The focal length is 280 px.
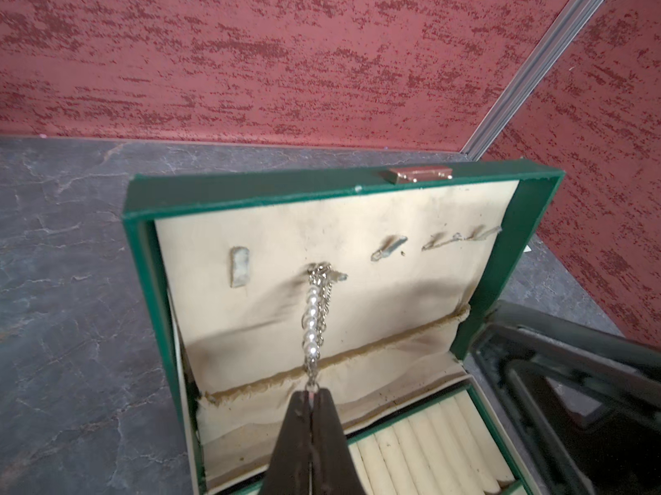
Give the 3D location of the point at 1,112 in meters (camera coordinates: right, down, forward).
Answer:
(-0.414, -0.159, 0.319)

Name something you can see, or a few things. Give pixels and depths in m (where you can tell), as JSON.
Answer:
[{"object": "hook", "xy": [338, 277], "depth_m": 0.143}, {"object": "jewelry chain", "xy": [315, 317]}]

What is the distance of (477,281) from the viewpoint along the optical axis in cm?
23.3

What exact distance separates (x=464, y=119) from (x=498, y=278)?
1.742 ft

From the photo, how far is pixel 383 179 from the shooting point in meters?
0.122

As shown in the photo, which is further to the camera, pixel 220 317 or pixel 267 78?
pixel 267 78

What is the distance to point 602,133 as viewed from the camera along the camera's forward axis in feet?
1.668

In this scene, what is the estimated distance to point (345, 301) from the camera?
17.3cm

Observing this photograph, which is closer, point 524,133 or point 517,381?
point 517,381

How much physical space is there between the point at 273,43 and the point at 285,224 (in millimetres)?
363

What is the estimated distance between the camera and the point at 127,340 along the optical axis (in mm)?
236

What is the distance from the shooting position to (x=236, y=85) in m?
0.403

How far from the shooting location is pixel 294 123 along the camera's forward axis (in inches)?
19.14

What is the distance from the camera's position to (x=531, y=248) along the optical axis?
0.513 metres

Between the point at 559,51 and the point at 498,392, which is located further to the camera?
the point at 559,51

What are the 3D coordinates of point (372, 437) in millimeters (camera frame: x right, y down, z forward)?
(30, 130, 207)

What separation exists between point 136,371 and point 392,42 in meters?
0.524

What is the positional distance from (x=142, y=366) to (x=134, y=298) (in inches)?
2.50
